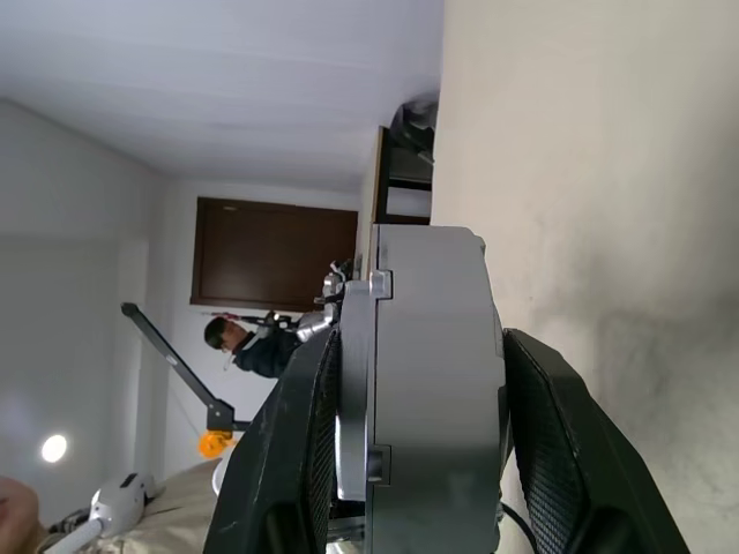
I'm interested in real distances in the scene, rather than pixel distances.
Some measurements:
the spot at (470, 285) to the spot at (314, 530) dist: 5.4 centimetres
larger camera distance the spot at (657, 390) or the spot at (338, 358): The spot at (657, 390)
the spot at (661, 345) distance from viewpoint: 17.4 centimetres
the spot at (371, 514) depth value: 8.1 centimetres
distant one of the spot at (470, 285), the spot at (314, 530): The spot at (470, 285)
